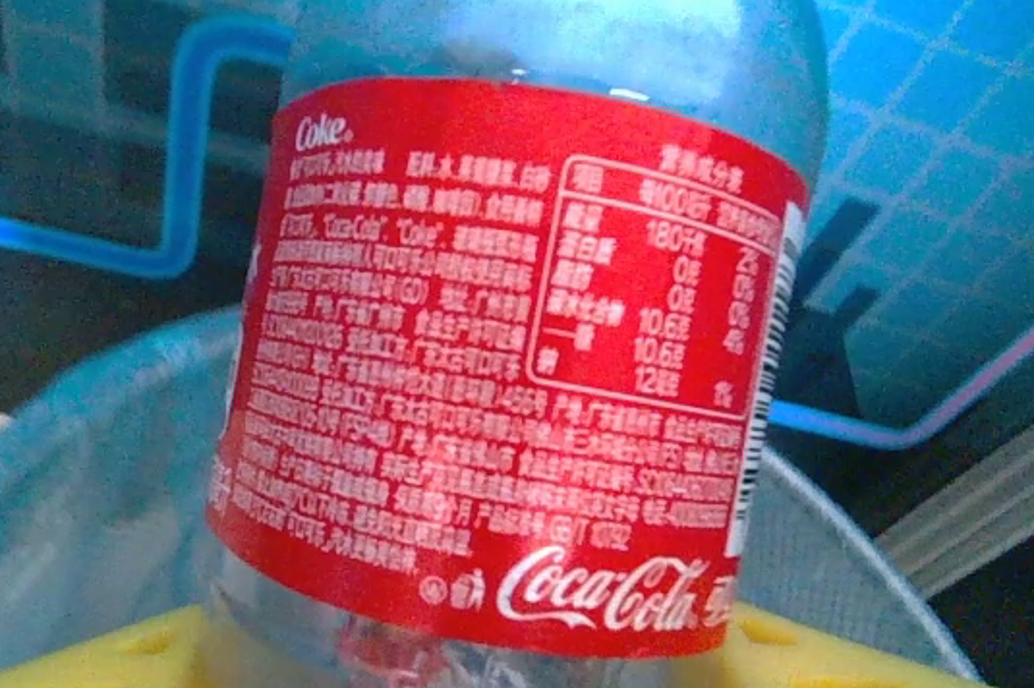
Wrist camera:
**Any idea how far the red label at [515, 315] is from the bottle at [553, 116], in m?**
0.017 m

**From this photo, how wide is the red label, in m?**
0.053 m

